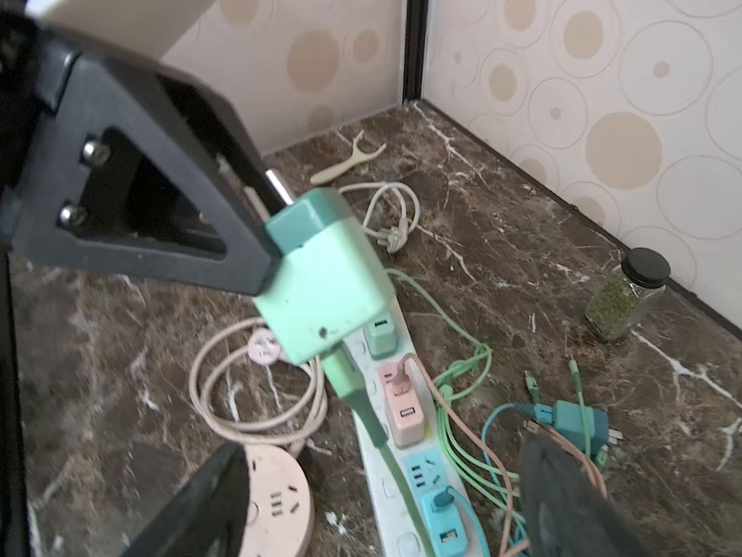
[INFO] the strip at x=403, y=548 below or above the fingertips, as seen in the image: below
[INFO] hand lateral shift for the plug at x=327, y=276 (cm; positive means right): -1.7
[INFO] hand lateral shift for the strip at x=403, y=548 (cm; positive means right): 1.6
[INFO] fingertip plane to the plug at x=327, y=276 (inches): 2.0
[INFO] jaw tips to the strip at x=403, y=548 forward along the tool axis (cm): 11.9
